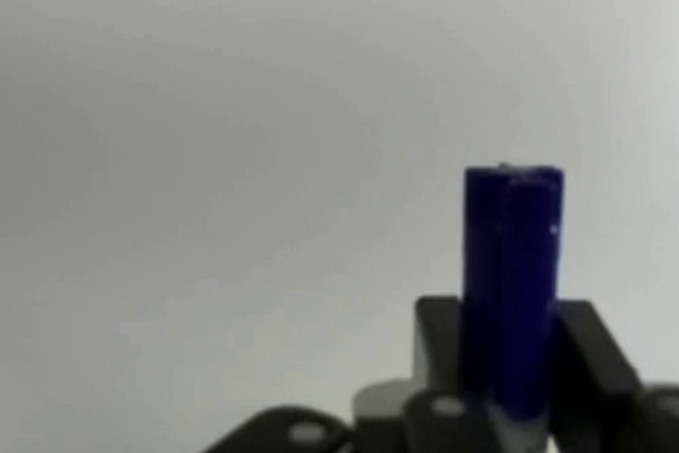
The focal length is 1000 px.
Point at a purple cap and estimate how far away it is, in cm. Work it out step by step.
Position in the image: (512, 280)
Edges: (509, 416), (514, 167)
Apparent span = √((514 - 509)² + (416 - 167)²) = 249 px
True span ≈ 3.7 cm
Distance = focal length × true span / apparent span = 1000 × 3.7 / 249 = 14.9 cm
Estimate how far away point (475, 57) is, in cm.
35.5
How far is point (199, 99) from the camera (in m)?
0.310
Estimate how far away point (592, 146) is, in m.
0.378
